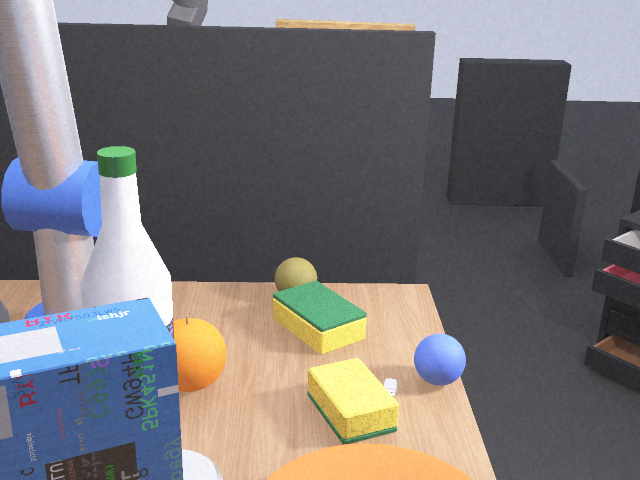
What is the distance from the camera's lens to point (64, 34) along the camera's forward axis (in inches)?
43.77

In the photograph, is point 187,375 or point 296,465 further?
point 187,375

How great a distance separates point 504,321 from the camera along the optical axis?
96.36 inches

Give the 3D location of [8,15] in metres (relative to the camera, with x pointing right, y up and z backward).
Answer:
(-0.288, 0.207, -0.730)

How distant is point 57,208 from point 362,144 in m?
0.505

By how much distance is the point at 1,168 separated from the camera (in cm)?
118.6

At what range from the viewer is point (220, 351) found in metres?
0.834

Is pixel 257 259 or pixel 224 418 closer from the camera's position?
pixel 224 418

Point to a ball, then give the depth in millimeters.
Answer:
(294, 273), 1020 millimeters

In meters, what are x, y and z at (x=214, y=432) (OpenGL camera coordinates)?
(-0.105, -0.192, -0.788)

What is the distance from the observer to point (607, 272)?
2.038 metres

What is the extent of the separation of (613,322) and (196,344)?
5.505 feet

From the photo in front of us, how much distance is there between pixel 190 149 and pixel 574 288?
6.066ft

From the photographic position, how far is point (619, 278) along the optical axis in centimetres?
200.8

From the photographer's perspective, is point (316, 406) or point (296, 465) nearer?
point (296, 465)

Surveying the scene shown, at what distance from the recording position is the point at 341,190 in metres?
1.218

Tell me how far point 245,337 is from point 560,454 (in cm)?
118.1

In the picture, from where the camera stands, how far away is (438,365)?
844 mm
